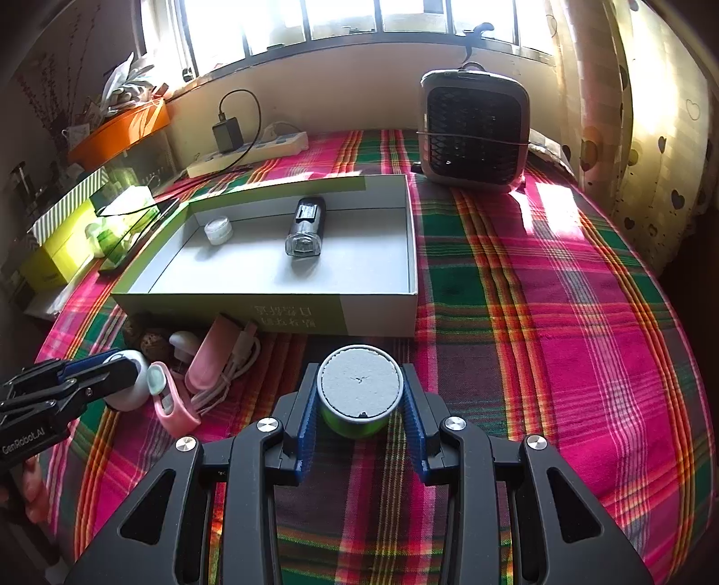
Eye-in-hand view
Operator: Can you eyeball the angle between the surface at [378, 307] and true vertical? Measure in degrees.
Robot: 1
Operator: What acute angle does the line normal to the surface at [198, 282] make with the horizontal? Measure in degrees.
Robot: 89
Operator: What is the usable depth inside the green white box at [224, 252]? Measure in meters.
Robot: 0.035
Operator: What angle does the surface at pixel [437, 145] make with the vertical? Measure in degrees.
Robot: 2
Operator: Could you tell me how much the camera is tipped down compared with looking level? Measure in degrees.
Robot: 46
